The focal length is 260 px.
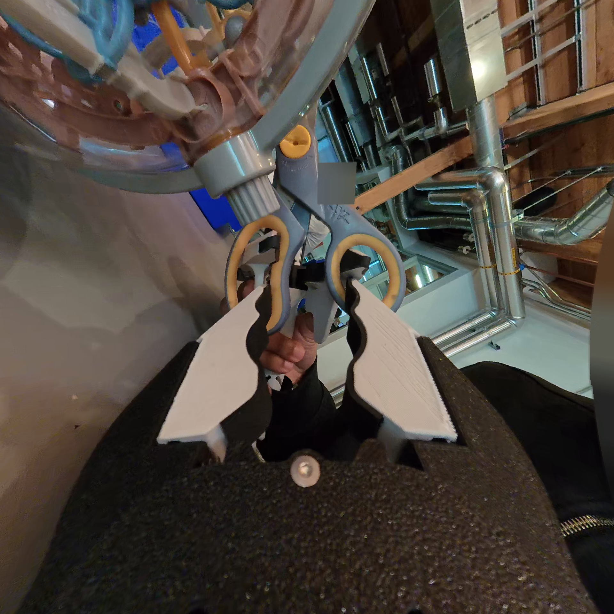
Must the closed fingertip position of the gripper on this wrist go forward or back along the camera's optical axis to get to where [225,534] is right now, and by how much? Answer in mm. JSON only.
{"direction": "back", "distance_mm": 109}

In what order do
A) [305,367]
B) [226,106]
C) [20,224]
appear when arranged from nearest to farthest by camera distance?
[226,106], [20,224], [305,367]

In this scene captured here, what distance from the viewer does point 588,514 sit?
0.618ft

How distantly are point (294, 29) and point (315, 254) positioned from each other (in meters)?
2.662

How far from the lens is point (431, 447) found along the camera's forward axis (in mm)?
60

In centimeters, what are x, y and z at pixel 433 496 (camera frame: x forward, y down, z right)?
(4.8, 3.6, 2.4)

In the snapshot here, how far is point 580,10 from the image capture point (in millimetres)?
1852

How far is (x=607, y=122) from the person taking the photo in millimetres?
2047

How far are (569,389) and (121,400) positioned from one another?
305.8cm

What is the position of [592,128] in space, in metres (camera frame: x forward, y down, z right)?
(2.158, -1.496, 2.391)

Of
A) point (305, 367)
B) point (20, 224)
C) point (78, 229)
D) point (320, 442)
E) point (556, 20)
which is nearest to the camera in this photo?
point (20, 224)

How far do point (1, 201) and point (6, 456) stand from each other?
102mm

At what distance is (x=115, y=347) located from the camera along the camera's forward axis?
124 millimetres

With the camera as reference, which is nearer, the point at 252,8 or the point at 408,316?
the point at 252,8

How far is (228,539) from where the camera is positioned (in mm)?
43

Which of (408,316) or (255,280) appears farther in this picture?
(408,316)

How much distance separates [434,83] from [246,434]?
10.759 ft

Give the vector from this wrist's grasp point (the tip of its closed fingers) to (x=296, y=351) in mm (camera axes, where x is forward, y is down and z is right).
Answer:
(65, 52, -9)

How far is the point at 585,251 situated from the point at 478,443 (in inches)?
127.22

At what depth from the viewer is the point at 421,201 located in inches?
144.83

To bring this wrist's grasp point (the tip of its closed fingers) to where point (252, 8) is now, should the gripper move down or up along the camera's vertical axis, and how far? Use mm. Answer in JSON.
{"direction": "up", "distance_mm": 68}

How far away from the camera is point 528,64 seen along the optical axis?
79.45 inches

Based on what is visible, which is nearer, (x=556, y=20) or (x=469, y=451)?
(x=469, y=451)

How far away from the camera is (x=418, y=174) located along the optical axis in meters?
2.715

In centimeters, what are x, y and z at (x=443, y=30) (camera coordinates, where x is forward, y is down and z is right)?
(201.8, -216.6, 106.6)

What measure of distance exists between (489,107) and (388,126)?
224.8 cm

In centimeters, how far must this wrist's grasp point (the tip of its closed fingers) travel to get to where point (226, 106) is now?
9.0
